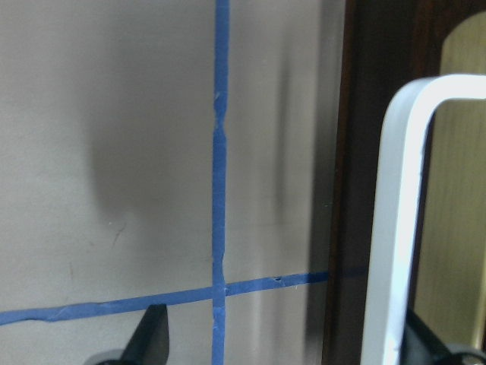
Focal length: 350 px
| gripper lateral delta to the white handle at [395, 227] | right by 5 cm |
